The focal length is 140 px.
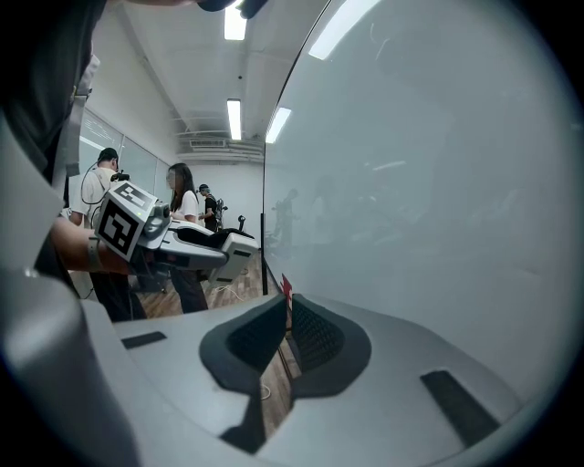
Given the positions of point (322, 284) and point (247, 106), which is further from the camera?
point (247, 106)

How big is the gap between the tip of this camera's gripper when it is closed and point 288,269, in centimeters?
33.0

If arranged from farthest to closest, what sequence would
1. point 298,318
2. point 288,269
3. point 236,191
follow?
point 236,191 > point 288,269 > point 298,318

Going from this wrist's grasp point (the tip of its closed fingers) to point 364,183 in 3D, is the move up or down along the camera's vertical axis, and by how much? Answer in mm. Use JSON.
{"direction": "up", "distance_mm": 108}

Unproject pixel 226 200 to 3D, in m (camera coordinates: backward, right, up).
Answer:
(-3.613, -1.857, 0.859)

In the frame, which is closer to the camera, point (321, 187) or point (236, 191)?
point (321, 187)

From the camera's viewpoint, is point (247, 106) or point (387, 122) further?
point (247, 106)

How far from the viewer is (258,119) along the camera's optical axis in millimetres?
2643

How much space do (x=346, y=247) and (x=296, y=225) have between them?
0.633 feet

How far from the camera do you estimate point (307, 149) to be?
0.910 feet

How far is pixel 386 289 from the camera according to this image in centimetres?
12.1

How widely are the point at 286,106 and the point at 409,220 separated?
0.58 metres

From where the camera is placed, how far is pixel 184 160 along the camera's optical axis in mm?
3234

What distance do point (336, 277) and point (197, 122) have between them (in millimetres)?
4275

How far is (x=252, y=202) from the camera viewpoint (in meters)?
3.74

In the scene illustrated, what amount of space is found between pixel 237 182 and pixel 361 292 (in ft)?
13.57

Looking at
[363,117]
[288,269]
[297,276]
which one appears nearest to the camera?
[363,117]

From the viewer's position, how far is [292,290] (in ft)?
1.30

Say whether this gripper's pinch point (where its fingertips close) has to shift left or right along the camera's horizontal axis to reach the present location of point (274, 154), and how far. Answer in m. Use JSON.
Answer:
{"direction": "left", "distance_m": 0.081}

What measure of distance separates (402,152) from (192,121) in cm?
429.2

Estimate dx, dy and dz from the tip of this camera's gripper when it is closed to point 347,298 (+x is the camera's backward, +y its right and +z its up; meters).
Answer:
(-0.070, 0.084, -0.043)

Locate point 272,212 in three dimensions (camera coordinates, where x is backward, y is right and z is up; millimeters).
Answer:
(-650, -98, 89)

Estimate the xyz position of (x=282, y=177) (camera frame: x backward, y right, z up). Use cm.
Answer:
(-47.2, -3.7, 19.0)

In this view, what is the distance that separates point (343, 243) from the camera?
188mm

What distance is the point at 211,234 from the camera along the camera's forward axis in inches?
8.99

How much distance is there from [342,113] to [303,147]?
148 mm

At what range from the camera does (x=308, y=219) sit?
0.29 metres
